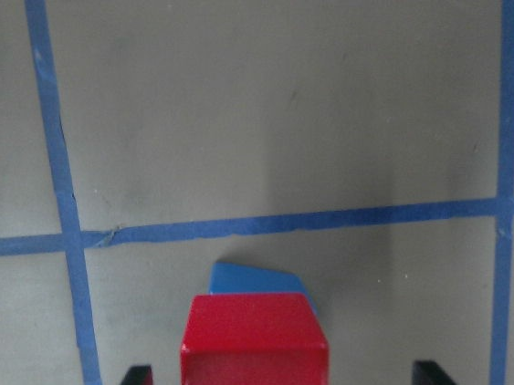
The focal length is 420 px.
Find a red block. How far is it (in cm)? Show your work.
Position in the image: (256, 347)
Edge pixels: (182, 365), (327, 365)
Apparent span = 327 - 182 = 145 px
Physical span ~ 4.9 cm
Distance = focal length * physical span / apparent span = 420 * 4.9 / 145 = 14.2 cm
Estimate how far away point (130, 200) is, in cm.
22.5
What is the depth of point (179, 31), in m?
0.211
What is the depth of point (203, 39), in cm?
21.2
